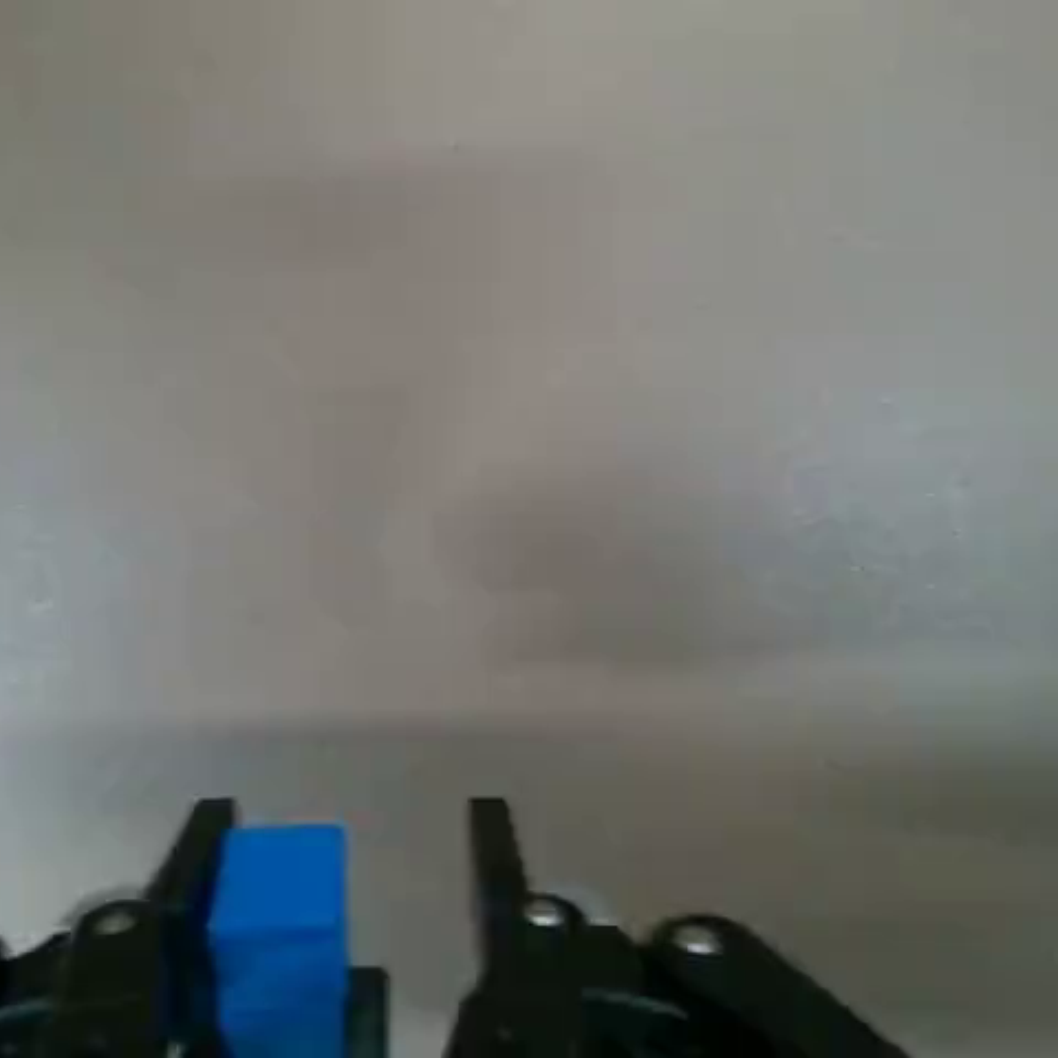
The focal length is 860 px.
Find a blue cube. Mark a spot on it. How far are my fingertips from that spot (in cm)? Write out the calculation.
Where the fingertips would meet: pixel (361, 831), depth ≈ 15.6 cm
Blue cube: pixel (281, 913), depth ≈ 11.8 cm
Forward = object depth − fingertip depth = 11.8 − 15.6 = -3.8 cm
Right of the fingertips ≈ -0.9 cm
Down from the fingertips ≈ -0.2 cm
Straight-line distance = √(forward² + right² + down²) = √((-3.8)² + (-0.9)² + (-0.2)²) = 3.9 cm
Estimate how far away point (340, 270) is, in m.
0.165
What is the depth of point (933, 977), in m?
0.216
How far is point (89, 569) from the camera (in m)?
0.197
